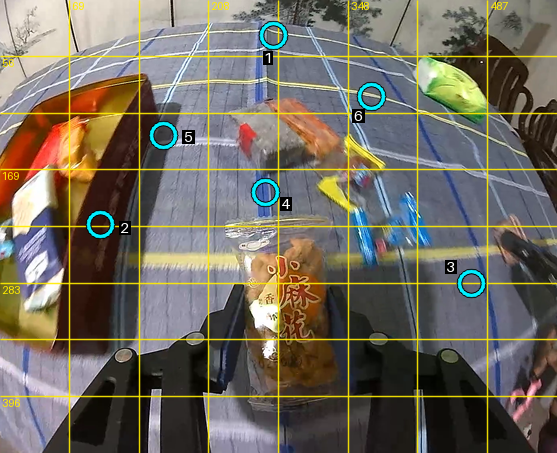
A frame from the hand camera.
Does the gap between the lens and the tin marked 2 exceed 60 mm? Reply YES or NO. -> YES
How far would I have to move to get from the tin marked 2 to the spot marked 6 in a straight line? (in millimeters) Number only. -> 327
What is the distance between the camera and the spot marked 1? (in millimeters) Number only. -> 346
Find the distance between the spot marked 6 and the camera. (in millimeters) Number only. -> 277
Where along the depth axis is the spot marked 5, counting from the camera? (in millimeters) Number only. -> 202
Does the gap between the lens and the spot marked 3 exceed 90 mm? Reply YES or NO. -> YES
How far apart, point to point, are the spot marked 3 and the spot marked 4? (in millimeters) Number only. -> 200
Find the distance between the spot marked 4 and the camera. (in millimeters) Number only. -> 185
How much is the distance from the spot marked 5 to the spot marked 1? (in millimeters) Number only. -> 310
